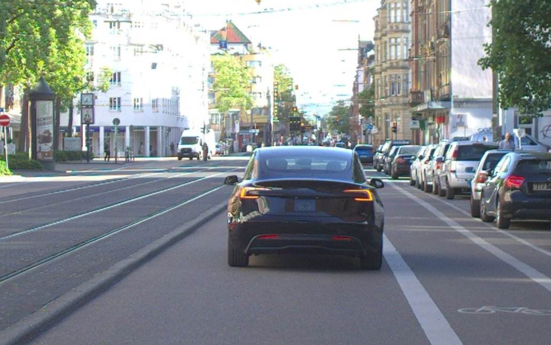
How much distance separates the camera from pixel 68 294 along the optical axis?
1757 cm

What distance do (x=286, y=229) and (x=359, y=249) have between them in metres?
0.84

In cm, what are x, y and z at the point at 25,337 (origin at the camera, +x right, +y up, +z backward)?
(-185, -121, -1355)

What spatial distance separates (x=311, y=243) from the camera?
20496 mm

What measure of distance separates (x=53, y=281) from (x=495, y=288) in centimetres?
488

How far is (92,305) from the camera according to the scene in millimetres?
16479

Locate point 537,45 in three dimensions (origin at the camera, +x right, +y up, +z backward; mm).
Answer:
(9308, 4490, -65704)

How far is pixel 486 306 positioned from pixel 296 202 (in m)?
3.42

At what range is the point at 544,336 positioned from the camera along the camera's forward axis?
15.1 meters

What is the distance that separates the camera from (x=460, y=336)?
49.5ft

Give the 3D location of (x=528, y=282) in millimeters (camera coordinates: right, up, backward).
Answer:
(2916, -1255, -21329)

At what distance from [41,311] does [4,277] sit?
4.76 m

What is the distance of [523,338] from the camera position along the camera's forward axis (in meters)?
15.1

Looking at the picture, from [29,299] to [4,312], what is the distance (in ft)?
4.09

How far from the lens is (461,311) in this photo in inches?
683

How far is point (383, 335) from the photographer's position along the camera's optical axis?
1513 centimetres

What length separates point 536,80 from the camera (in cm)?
6585
